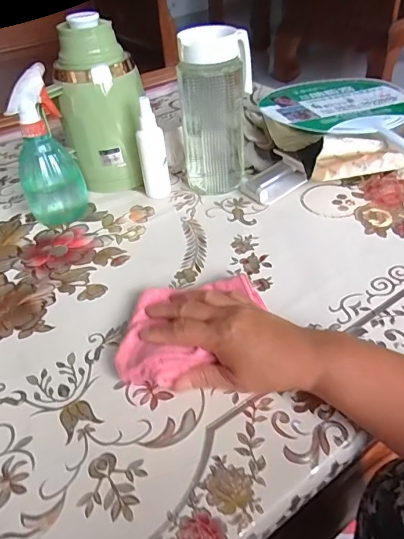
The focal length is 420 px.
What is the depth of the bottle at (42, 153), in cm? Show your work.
Opposite edges: (19, 78), (70, 223)
Real size ≈ 20.5 cm
Size in pixels = √((70 - 19)² + (223 - 78)²) = 154 px
Distance from the camera = focal length × real size / size in pixels = 420 × 20.5 / 154 = 55.9 cm
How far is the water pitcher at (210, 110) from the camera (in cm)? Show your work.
Opposite edges: (211, 24), (221, 194)
Real size ≈ 23.5 cm
Size in pixels = √((221 - 211)² + (194 - 24)²) = 170 px
Distance from the camera = focal length × real size / size in pixels = 420 × 23.5 / 170 = 58.1 cm
